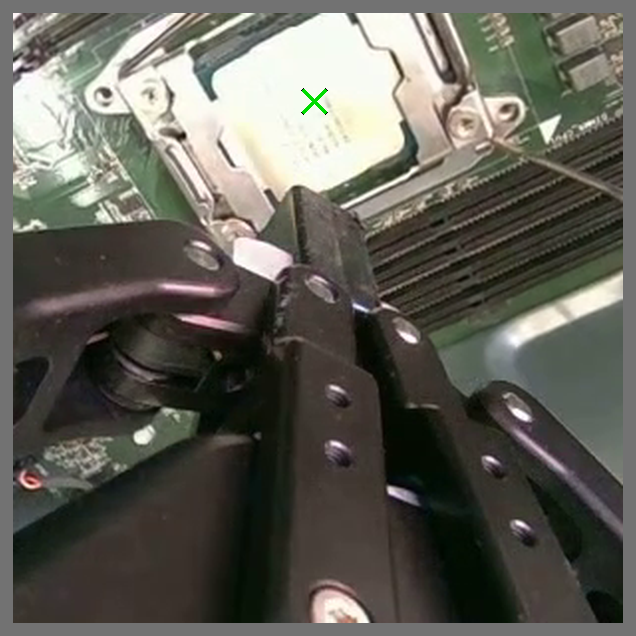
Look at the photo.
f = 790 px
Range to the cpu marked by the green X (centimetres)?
20.8
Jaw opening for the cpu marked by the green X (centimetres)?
4.9
